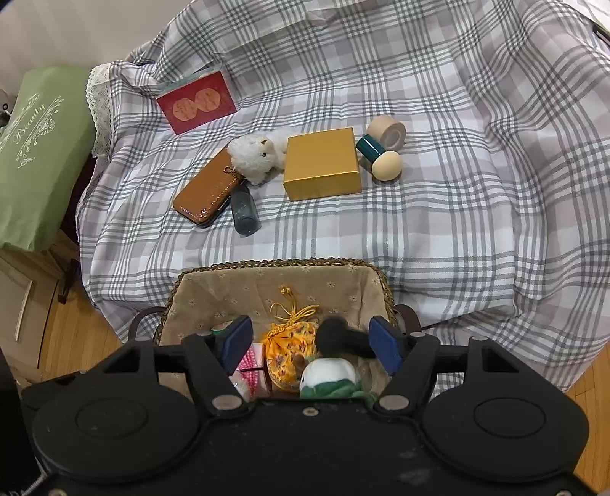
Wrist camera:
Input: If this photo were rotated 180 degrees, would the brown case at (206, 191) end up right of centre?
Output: yes
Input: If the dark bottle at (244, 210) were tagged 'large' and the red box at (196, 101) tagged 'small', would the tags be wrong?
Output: yes
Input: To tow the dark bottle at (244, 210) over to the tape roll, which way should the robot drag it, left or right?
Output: right
